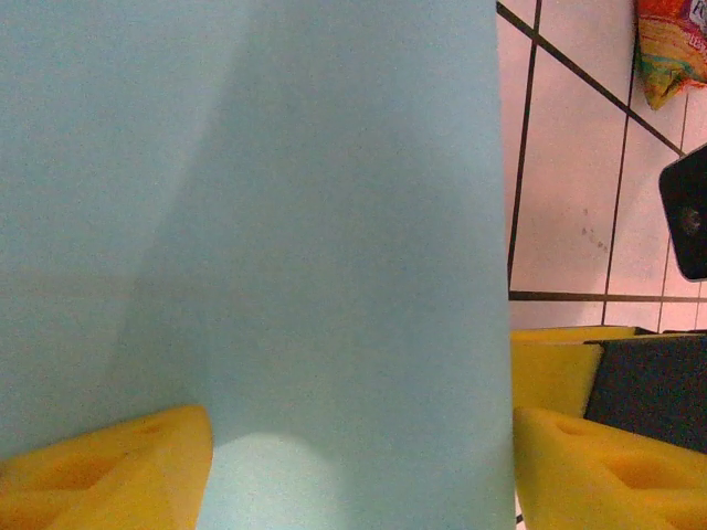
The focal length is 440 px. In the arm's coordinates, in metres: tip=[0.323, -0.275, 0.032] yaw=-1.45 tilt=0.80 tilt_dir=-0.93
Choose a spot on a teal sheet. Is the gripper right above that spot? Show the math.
Teal sheet: at (331, 254)
Spot straight below the gripper: (355, 425)
Offset right in the image ≈ -0.001 m
Offset up in the image ≈ 0.036 m
Image right, in the arm's axes = (cos(yaw), sin(yaw)) = (cos(-1.45), sin(-1.45)) = (0.121, -0.993)
Image up, in the arm's axes = (-sin(yaw), cos(yaw)) = (0.993, 0.121)
Move = offset right × image right + offset up × image up = -0.001 × (0.121, -0.993) + 0.036 × (0.993, 0.121) = (0.036, 0.005) m
New position = tip + move = (0.323, -0.275) + (0.036, 0.005) = (0.359, -0.270) m
Distance to move = √(0.036² + 0.005²) = 0.036 m
Lined up (within 0.02 m)? 0.036 ≥ 0.02, so no
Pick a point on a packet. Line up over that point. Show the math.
Packet: at (674, 51)
Spot straight below the gripper: (355, 425)
Offset right in the image ≈ 0.208 m
Offset up in the image ≈ 0.129 m
Image right, in the arm's axes = (cos(yaw), sin(yaw)) = (cos(-1.45), sin(-1.45)) = (0.121, -0.993)
Image up, in the arm's axes = (-sin(yaw), cos(yaw)) = (0.993, 0.121)
Move = offset right × image right + offset up × image up = 0.208 × (0.121, -0.993) + 0.129 × (0.993, 0.121) = (0.153, -0.191) m
New position = tip + move = (0.323, -0.275) + (0.153, -0.191) = (0.476, -0.466) m
Distance to move = √(0.153² + (-0.191)²) = 0.245 m
Lined up before moving (within 0.02 m)? 0.245 ≥ 0.02, so no
